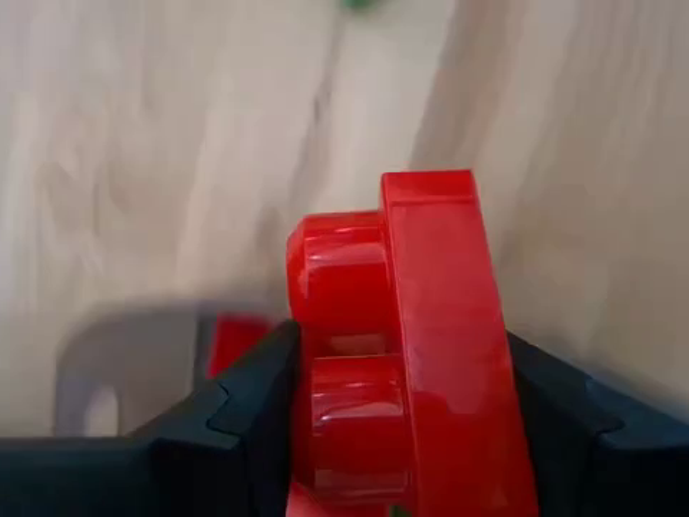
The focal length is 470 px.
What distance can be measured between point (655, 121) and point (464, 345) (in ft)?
0.552

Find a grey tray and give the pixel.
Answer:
(102, 381)

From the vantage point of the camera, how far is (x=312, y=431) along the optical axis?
0.253ft

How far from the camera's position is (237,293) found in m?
0.218

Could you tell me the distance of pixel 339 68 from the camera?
0.199 meters

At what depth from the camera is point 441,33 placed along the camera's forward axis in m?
0.193

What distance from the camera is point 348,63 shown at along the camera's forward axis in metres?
0.199

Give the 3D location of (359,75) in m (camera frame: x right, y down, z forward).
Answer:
(0.006, -0.078, 0.199)

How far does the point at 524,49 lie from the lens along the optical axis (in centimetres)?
19.0

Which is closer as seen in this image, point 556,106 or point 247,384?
point 247,384

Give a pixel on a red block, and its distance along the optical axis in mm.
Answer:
(404, 316), 79 mm

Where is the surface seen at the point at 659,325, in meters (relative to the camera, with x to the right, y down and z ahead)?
(0.134, 0.028, 0.199)

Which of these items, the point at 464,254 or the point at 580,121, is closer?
the point at 464,254

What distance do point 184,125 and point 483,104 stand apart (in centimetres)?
13.1

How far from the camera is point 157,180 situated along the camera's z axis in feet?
0.706

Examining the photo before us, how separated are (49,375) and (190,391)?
0.255ft

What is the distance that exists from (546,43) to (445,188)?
0.138 metres

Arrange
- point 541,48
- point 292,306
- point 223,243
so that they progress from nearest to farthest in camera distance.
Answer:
point 292,306
point 541,48
point 223,243

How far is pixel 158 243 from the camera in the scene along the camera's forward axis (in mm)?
219
